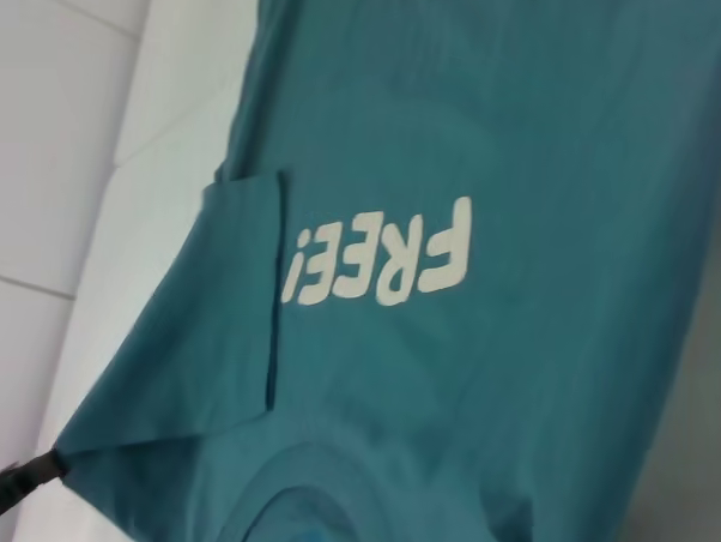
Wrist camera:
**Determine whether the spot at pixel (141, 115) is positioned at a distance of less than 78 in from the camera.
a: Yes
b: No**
a

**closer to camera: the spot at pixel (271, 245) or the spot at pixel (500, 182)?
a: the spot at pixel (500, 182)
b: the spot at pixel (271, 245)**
a

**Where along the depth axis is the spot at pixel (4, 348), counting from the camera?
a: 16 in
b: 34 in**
b

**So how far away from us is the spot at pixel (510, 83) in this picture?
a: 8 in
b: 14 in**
b

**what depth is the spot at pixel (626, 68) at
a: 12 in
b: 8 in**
a

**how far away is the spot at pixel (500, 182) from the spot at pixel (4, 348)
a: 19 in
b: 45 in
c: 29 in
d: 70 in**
c

